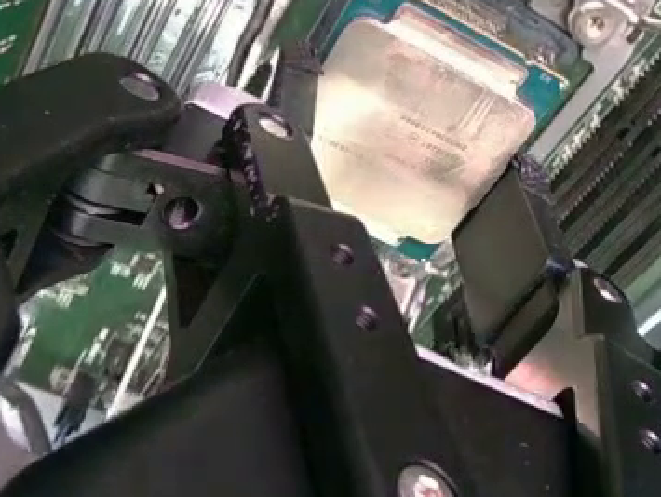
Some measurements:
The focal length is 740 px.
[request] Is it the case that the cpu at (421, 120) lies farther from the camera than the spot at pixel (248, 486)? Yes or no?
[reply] Yes
